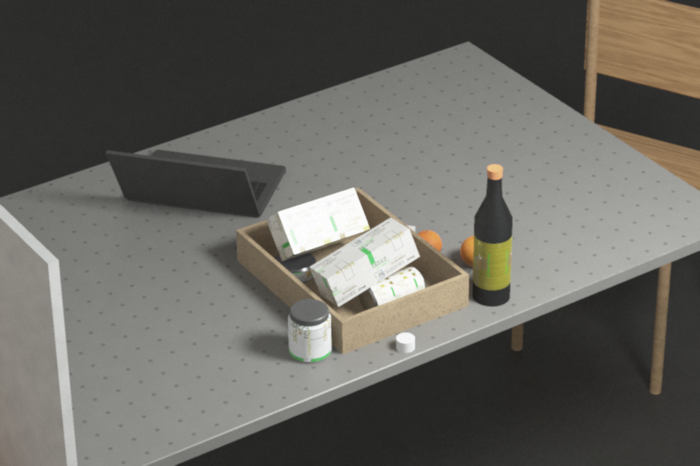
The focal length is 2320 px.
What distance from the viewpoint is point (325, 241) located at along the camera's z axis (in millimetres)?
4708

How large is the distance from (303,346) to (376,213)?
1.568 ft

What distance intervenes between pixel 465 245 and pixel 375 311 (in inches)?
12.78

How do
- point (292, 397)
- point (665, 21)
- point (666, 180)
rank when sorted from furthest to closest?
point (665, 21) > point (666, 180) > point (292, 397)

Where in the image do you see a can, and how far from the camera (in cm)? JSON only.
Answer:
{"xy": [392, 287], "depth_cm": 460.1}

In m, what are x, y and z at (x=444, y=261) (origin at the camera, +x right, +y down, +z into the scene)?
(0.189, 0.056, 4.662)

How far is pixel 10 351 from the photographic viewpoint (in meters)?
4.17

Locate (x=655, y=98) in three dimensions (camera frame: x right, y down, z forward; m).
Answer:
(0.914, -0.403, 6.962)

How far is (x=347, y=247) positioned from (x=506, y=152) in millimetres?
686

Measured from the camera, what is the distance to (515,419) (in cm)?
563.7

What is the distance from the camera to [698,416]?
5638 millimetres

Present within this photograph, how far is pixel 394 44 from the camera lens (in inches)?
286.05

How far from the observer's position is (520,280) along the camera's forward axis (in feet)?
15.52

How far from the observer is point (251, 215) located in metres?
4.94

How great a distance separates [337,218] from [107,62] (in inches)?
102.43

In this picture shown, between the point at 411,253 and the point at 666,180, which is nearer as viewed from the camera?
the point at 411,253

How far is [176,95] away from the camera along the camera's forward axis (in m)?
7.01

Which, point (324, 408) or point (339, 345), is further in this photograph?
point (324, 408)

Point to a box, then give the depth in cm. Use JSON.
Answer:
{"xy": [318, 224], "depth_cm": 471.1}
